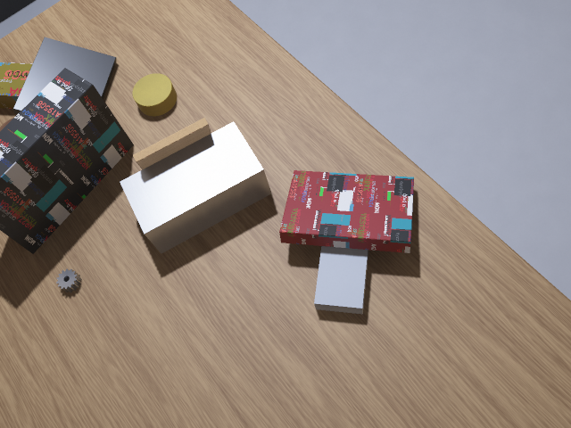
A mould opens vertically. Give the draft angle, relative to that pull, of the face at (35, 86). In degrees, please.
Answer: Roughly 68°
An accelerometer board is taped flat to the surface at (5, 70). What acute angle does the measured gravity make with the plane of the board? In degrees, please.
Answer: Roughly 90°
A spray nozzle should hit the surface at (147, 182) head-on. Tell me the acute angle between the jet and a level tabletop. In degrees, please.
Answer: Roughly 90°
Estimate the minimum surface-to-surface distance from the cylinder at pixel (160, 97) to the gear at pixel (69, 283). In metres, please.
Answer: Roughly 0.204 meters
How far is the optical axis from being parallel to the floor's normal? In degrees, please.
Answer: Roughly 27°
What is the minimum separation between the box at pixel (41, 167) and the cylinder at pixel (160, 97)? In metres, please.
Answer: Roughly 0.039 meters
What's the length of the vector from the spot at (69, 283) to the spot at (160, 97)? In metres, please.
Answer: Roughly 0.234 meters
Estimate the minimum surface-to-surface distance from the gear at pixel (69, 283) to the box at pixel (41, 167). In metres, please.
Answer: Roughly 0.049 meters
